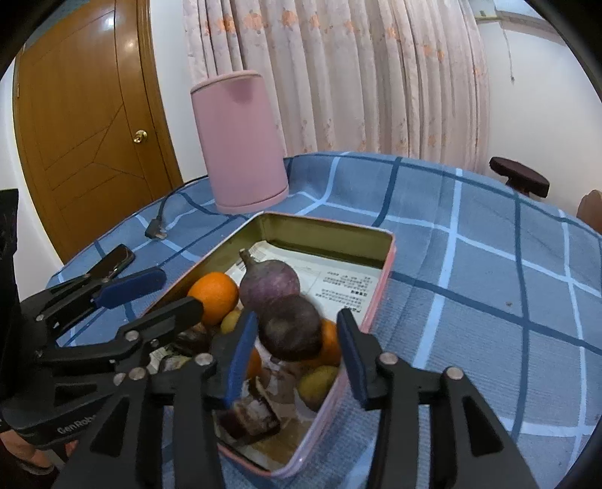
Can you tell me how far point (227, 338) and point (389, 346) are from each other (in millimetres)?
120

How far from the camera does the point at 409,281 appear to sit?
20.1cm

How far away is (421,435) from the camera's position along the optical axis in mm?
95

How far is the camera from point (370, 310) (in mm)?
131

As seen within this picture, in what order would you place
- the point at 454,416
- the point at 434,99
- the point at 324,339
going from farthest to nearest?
the point at 434,99 > the point at 324,339 > the point at 454,416

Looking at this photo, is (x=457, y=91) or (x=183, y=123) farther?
(x=457, y=91)

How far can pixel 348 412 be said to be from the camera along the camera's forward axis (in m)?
0.120

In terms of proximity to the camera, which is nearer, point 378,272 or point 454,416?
point 454,416

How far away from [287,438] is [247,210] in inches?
12.65

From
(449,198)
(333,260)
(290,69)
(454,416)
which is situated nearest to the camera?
(454,416)

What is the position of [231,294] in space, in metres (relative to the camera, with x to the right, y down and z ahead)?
(-0.049, 0.029, 0.174)

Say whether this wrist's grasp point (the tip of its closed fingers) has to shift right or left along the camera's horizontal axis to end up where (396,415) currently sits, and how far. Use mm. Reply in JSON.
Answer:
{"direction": "right", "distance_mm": 28}

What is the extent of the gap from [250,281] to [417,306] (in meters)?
0.141

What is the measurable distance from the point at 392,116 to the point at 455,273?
4.105 feet

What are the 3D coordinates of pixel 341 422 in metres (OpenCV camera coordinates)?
(0.030, 0.103, 0.115)

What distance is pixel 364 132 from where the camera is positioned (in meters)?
1.057

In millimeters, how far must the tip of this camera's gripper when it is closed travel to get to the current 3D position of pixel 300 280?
94

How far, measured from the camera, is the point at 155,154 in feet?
2.703

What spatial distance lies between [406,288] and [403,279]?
0.039 feet

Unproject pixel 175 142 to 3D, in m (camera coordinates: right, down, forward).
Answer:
(-0.532, -0.520, 0.844)

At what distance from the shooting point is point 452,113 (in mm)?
1229

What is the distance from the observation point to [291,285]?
0.170 meters

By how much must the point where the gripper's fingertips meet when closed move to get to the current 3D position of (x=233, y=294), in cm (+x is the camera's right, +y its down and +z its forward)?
(-4.9, -0.8, 4.6)

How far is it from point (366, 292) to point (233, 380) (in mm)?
152

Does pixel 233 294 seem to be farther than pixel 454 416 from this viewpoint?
Yes

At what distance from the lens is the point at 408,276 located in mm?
206

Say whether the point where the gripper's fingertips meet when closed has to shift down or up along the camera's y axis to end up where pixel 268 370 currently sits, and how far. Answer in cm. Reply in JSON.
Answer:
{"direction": "down", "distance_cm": 4.5}
